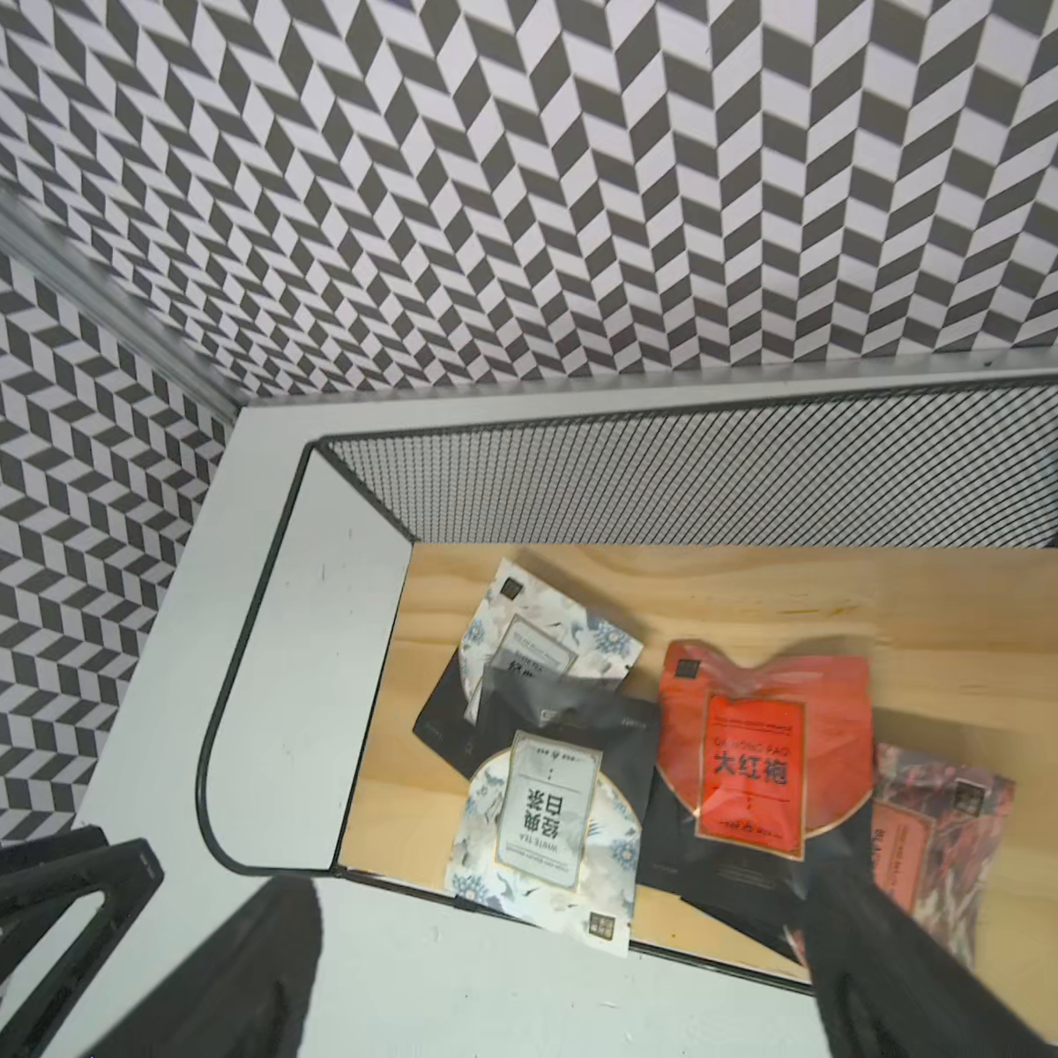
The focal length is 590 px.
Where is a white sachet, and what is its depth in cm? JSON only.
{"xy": [549, 830], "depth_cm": 23.6}
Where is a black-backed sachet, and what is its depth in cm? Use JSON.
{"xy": [604, 733], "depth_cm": 24.1}
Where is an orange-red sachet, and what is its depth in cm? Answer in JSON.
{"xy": [755, 778], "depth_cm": 21.6}
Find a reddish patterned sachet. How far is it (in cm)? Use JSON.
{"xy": [944, 824], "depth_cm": 19.4}
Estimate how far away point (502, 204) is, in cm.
41.0
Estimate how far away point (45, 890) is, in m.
0.171
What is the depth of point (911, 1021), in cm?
6.4
